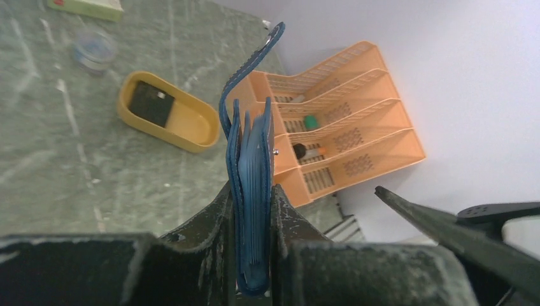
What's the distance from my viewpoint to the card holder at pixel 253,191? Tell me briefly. I'd estimate 10.7 cm.
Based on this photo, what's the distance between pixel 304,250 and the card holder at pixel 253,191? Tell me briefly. It comes to 7.2 cm.
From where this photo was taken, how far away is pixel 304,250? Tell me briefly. The camera is 3.5 cm from pixel 304,250.
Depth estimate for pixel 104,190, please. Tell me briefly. About 42.5 cm from the camera.
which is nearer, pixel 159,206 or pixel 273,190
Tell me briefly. Pixel 273,190 is nearer the lens.
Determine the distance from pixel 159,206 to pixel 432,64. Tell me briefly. The distance is about 68.1 cm.
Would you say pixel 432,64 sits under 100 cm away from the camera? yes
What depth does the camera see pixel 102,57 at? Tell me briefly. Around 45.3 cm.
